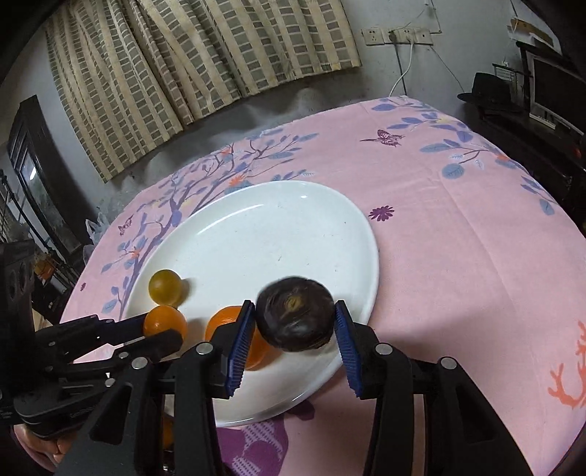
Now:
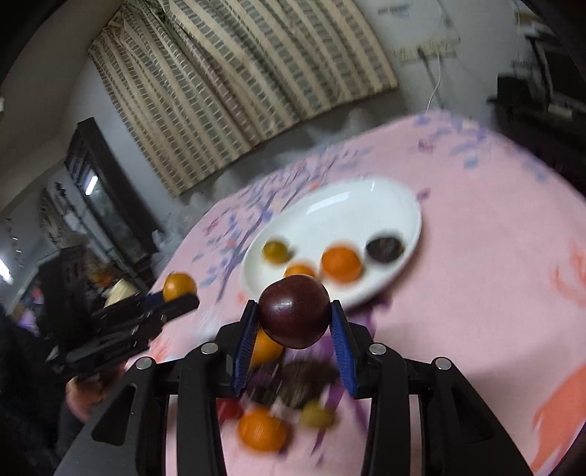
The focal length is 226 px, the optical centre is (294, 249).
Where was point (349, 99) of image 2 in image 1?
[299, 77]
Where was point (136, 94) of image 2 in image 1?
[75, 68]
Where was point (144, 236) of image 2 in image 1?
[76, 226]
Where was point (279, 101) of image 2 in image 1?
[219, 76]
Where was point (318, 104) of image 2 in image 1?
[263, 81]
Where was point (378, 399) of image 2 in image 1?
on the gripper
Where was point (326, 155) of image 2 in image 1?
[259, 140]
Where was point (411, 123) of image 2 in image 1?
[369, 109]
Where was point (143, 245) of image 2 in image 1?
[75, 236]
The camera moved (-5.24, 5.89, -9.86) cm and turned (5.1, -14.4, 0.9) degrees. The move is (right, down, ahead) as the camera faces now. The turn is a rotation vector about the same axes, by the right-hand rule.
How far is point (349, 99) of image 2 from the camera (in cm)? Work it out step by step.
Match in image 1: (299, 77)
Lens distortion: too large to triangulate
Estimated depth: about 75.7 cm
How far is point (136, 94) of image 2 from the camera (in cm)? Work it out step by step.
Match in image 1: (75, 68)
Lens distortion: too large to triangulate
Estimated depth: about 83.9 cm
